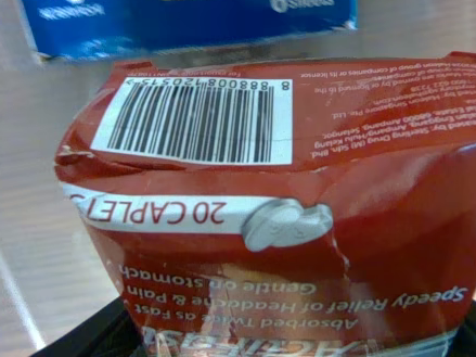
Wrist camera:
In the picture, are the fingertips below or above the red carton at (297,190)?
Below.

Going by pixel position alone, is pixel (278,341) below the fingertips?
Yes.

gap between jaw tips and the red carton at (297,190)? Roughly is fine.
Roughly 5 centimeters.

